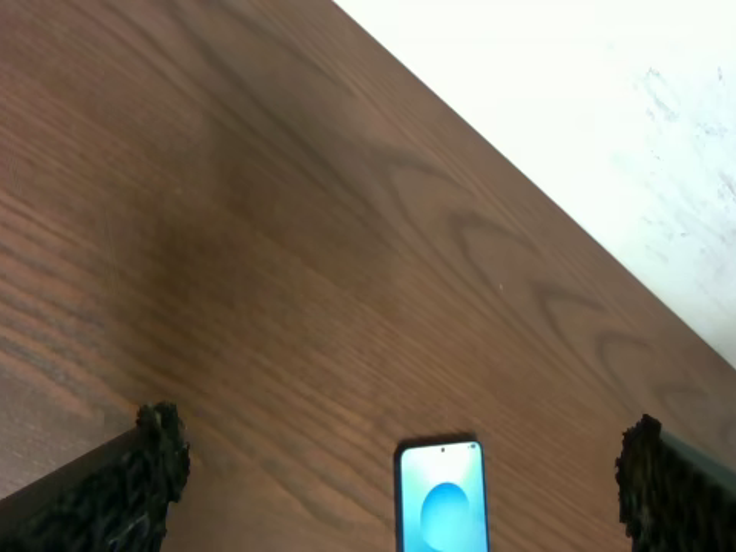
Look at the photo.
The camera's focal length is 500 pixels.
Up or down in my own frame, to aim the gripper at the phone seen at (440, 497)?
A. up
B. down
B.
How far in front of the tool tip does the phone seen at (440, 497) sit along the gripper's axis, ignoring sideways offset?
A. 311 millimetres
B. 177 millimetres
B.
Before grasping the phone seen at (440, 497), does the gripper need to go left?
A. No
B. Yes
A.
